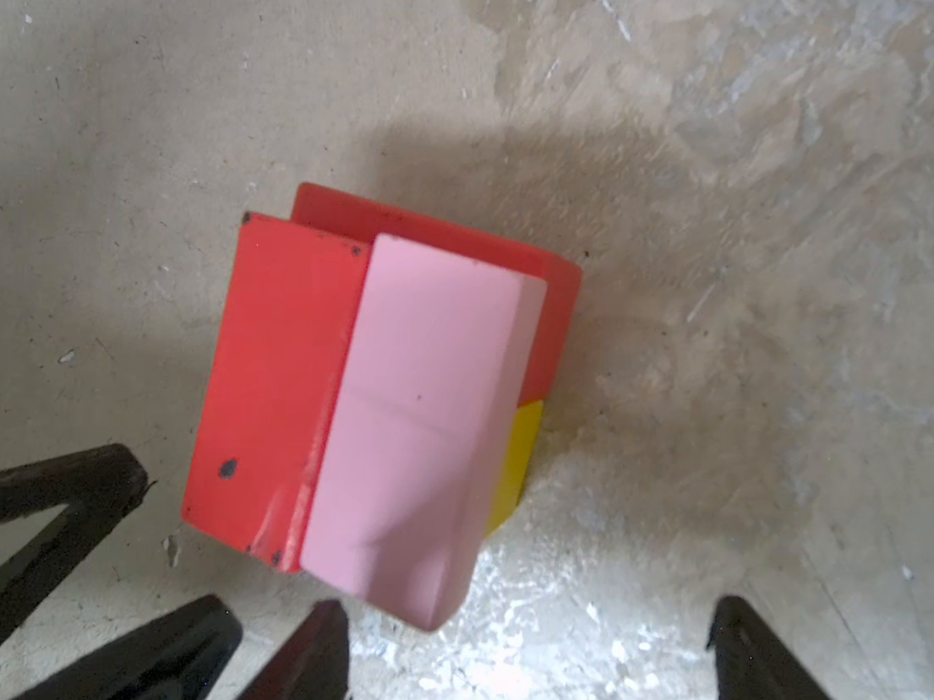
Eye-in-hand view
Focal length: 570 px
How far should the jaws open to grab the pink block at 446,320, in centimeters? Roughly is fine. 3 centimeters
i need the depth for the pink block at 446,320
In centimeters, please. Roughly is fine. 10 centimeters
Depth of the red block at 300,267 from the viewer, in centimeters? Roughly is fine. 11 centimeters
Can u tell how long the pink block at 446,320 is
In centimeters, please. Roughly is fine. 6 centimeters
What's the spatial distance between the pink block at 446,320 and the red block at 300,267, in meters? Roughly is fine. 0.03 meters
